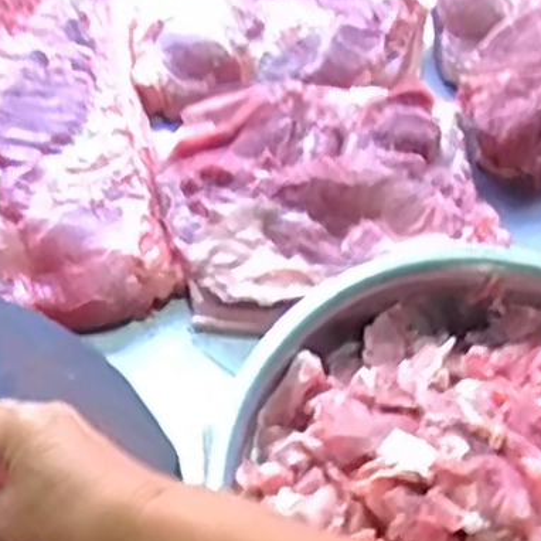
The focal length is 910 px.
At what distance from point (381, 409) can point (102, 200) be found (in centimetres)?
31.5

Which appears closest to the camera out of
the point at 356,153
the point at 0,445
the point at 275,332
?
the point at 0,445

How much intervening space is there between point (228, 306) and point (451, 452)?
0.831 feet

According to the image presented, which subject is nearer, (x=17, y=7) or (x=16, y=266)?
(x=16, y=266)

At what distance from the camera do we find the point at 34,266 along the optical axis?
2.375 feet

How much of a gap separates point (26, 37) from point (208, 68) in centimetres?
17.3

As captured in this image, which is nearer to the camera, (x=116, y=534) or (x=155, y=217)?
(x=116, y=534)

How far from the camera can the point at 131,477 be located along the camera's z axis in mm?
417

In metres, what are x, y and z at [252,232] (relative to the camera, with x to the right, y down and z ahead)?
(-0.015, -0.031, 0.743)

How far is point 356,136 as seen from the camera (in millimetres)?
782

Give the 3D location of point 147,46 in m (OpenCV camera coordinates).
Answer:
(-0.118, -0.216, 0.866)

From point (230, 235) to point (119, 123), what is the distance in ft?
0.528

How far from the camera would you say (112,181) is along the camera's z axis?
77.6 centimetres

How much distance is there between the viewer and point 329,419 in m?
0.585

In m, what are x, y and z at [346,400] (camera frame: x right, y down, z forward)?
(0.049, 0.084, 0.590)

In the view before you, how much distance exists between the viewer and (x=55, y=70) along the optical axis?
822 mm

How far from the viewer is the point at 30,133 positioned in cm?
78.0

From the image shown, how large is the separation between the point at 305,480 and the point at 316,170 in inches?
11.32

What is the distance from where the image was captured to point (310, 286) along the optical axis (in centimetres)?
72.4

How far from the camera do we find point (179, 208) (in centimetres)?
76.3

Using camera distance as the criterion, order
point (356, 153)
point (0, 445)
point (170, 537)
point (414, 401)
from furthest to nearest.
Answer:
point (356, 153)
point (414, 401)
point (0, 445)
point (170, 537)

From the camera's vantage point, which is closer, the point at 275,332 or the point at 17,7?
the point at 275,332

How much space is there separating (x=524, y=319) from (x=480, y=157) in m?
0.228
